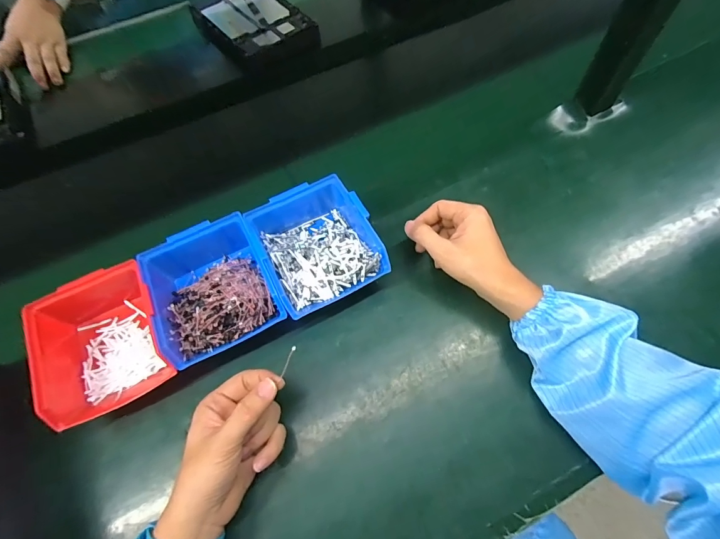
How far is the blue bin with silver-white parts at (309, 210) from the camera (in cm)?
41.8
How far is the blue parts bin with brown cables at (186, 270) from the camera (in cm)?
39.7
